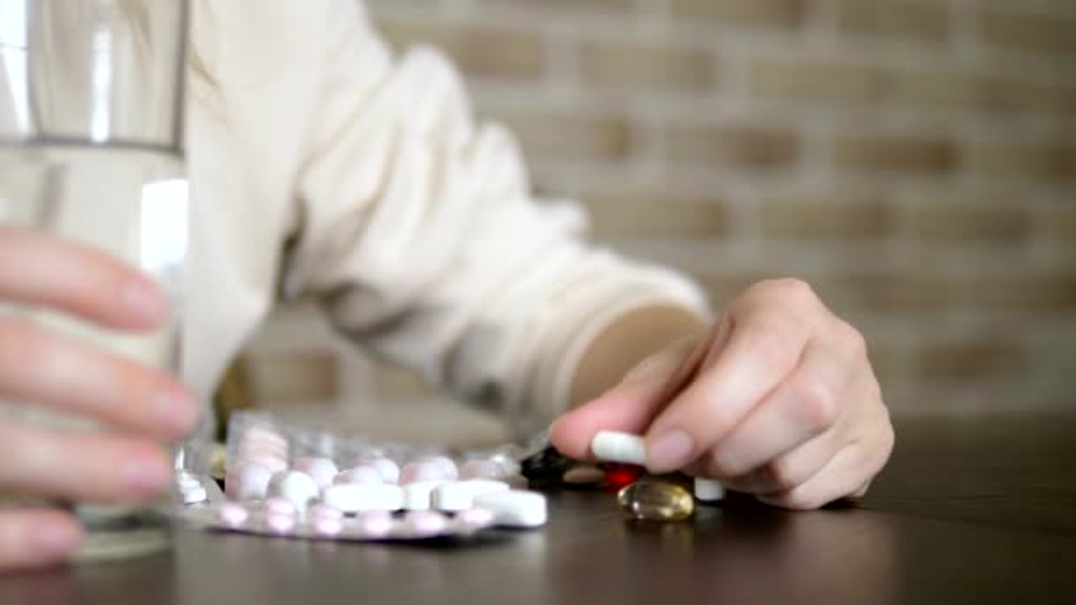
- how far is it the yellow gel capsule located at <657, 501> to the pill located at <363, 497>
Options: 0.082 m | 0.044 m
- 0.082 m
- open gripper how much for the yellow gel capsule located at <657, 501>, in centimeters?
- 1.1 cm
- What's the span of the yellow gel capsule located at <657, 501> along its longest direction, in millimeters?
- 22 mm
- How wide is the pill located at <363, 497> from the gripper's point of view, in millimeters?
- 7 mm
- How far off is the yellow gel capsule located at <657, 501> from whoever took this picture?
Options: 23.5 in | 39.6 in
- 23.5 in
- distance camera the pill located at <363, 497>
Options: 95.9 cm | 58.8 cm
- 58.8 cm
